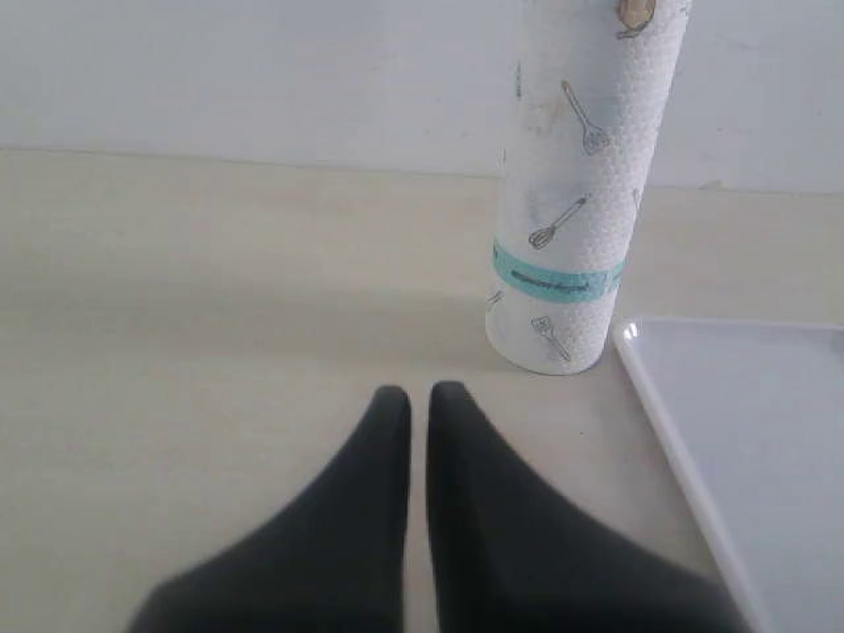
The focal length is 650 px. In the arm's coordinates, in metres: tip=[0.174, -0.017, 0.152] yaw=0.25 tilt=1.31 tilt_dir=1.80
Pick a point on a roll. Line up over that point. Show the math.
Roll: pixel (596, 62)
Going straight down, the gripper lands: below the picture
Offset right in the picture ≈ 0.081 m
Offset up in the picture ≈ 0.237 m
Picture right, in the arm's axes = (cos(yaw), sin(yaw)) = (cos(0.25), sin(0.25)) = (0.969, 0.247)
Picture up, in the arm's axes = (-sin(yaw), cos(yaw)) = (-0.247, 0.969)
Move = offset right · picture right + offset up · picture up = 0.081 · (0.969, 0.247) + 0.237 · (-0.247, 0.969) = (0.020, 0.250) m
Target = tip + move = (0.174, -0.017) + (0.020, 0.250) = (0.194, 0.233) m
Distance to move = √(0.020² + 0.250²) = 0.251 m
Already lined up (within 0.02 m)? 0.251 ≥ 0.02, so no
